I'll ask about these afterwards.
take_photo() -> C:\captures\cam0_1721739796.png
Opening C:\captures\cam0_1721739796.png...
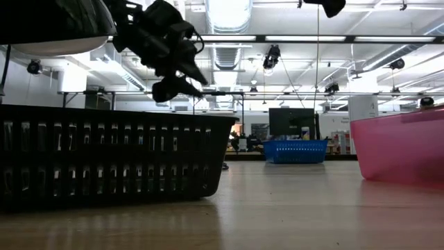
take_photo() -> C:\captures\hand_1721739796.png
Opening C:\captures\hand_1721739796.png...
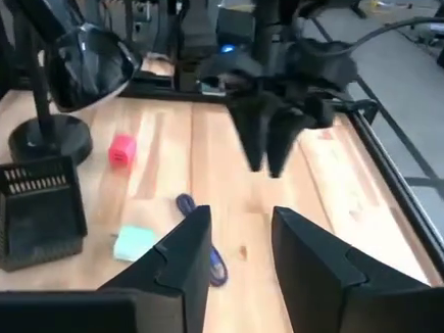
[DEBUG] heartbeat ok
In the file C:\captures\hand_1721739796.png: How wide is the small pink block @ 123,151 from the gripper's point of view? My estimate is 4.1 centimeters.
